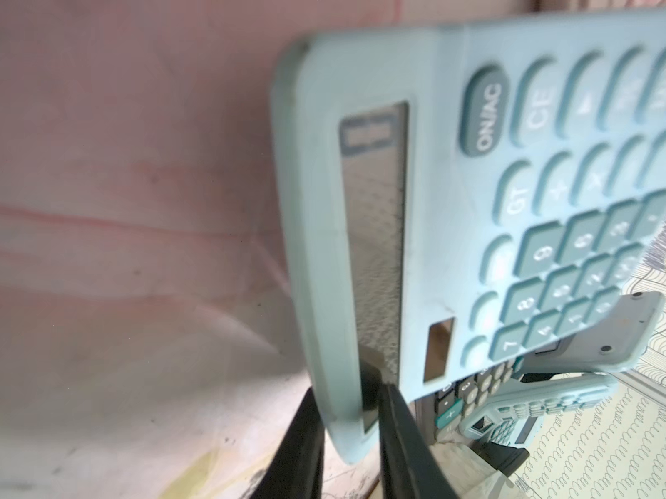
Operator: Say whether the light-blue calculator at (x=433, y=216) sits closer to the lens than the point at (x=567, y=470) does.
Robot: Yes.
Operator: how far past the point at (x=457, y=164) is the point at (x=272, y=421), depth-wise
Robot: 0.045 meters.
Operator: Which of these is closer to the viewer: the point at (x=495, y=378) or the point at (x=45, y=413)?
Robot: The point at (x=45, y=413).
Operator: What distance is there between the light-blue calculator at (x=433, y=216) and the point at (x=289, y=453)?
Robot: 0.063 meters.
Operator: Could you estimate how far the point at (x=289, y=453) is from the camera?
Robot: 0.068 meters.
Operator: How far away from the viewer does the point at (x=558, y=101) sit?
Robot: 0.059 meters.
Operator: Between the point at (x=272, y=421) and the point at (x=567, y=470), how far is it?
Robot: 0.865 meters.
